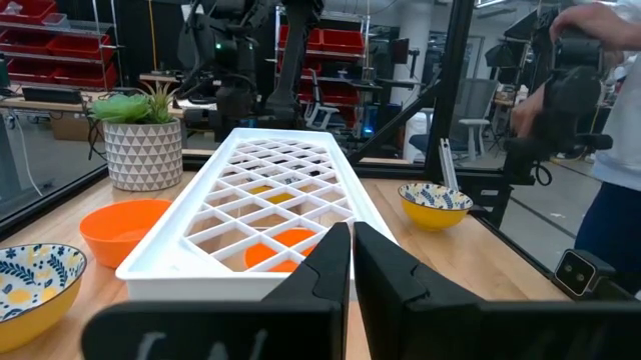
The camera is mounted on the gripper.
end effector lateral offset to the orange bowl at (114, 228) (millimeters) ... 290 left
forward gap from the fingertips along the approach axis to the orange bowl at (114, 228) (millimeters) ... 286
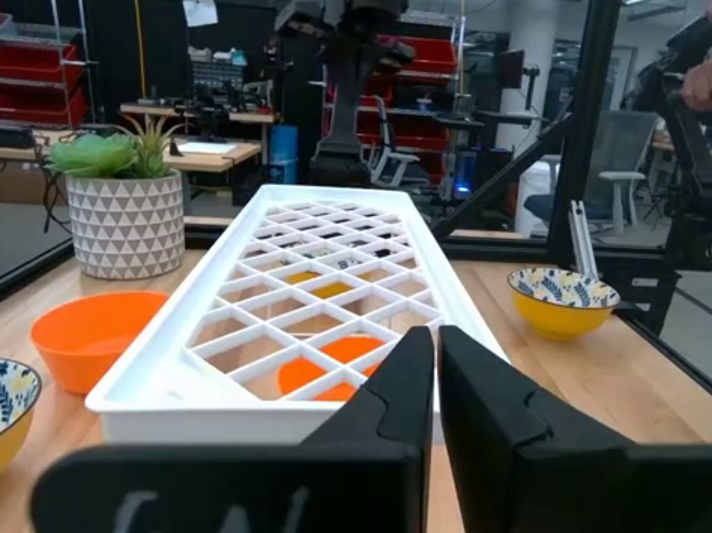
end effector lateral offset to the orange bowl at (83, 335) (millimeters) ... 288 left
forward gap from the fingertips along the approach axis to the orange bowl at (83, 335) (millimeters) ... 286
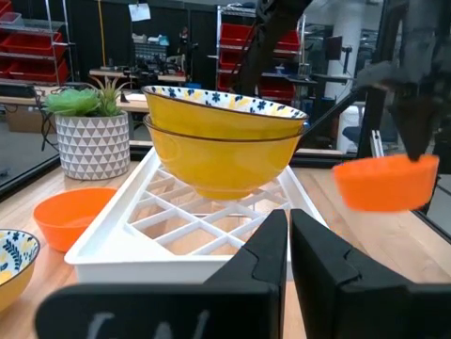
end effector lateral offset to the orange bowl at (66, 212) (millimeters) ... 291 left
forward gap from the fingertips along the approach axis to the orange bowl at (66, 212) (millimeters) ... 288
